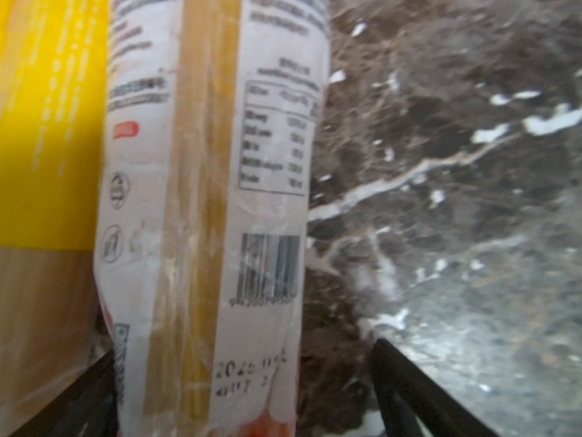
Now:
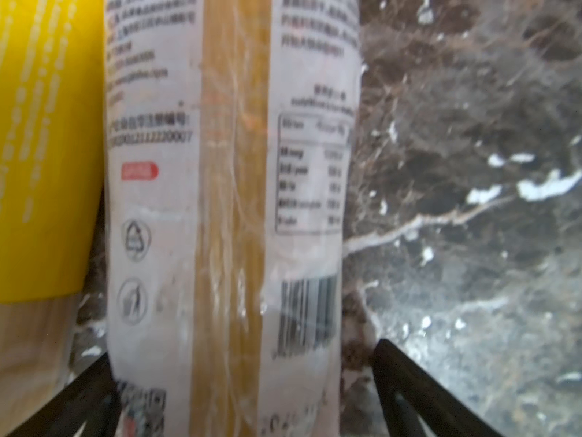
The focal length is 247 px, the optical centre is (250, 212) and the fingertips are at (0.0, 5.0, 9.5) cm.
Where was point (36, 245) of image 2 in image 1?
[67, 200]
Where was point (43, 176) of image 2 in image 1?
[73, 137]
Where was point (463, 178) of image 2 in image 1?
[467, 119]
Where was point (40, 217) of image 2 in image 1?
[70, 174]
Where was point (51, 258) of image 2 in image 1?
[79, 214]
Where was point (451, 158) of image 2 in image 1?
[453, 101]
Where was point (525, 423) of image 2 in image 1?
[557, 367]
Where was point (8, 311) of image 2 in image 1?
[43, 258]
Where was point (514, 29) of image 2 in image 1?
out of view
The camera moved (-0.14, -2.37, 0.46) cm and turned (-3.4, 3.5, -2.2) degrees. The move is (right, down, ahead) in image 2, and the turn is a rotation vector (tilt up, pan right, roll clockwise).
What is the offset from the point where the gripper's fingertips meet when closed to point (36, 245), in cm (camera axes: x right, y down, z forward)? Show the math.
In image 1: (67, 200)
Lens distortion: small
Corrected for the turn = (67, 200) rotated by (3.4, -3.5, 2.2) degrees = (42, 177)
Shift in y = 177 − 245 = -68 px
Pixels from centre = 177 − 212 = -35 px
Depth = (focal length × move down − pixels from centre × move ahead) ÷ shift = (247 × (-2.37) − (-35) × 0.46) ÷ (-68) = (-585.39 − (-16.1)) ÷ (-68) = -569.29 ÷ (-68) = 8.4 cm
Right of the camera = (x − centre x) × depth ÷ focal length = (36 − 250) × 8.4 ÷ 247 = -7.3 cm
Down from the camera = (y − centre y) × depth ÷ focal length = (245 − 212) × 8.4 ÷ 247 = 1.1 cm
From the fingertips = (right, down, depth) − fingertips = (-7.3, 1.1, 8.4) − (0.0, 5.0, 9.5) = (-7.3, -3.9, -1.1) cm
Between the fingers? no
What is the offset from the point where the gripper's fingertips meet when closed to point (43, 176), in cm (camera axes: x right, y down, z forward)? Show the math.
In image 1: (73, 137)
Lens distortion: small
Corrected for the turn = (73, 137) rotated by (3.4, -3.5, 2.2) degrees = (48, 109)
Shift in y = 109 − 176 = -67 px
Pixels from centre = 109 − 212 = -103 px
Depth = (focal length × move down − pixels from centre × move ahead) ÷ shift = (247 × (-2.37) − (-103) × 0.46) ÷ (-67) = (-585.39 − (-47.38)) ÷ (-67) = -538.01 ÷ (-67) = 8.0 cm
Right of the camera = (x − centre x) × depth ÷ focal length = (43 − 250) × 8.0 ÷ 247 = -6.7 cm
Down from the camera = (y − centre y) × depth ÷ focal length = (176 − 212) × 8.0 ÷ 247 = -1.2 cm
From the fingertips = (right, down, depth) − fingertips = (-6.7, -1.2, 8.0) − (0.0, 5.0, 9.5) = (-6.7, -6.2, -1.5) cm
Between the fingers? no
